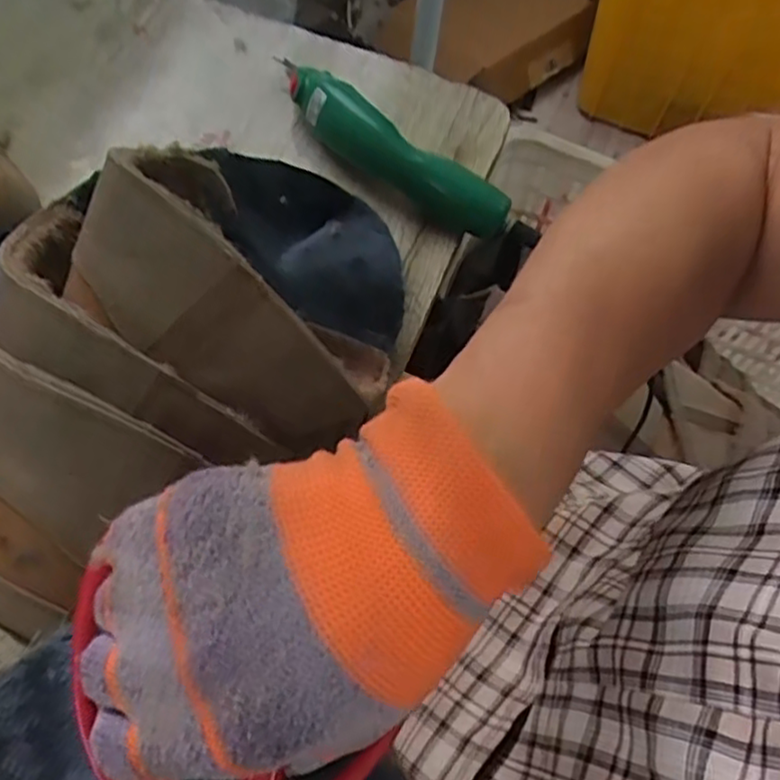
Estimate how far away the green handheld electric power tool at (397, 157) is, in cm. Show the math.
Opposite edges: (275, 58), (506, 222)
Physical size parallel to the image plane: about 21.5 cm
Apparent size = sqrt((506 - 275)^2 + (222 - 58)^2) = 283 px
Focal length: about 690 px
Distance = focal length * physical size / apparent size = 690 * 21.5 / 283 = 52.4 cm
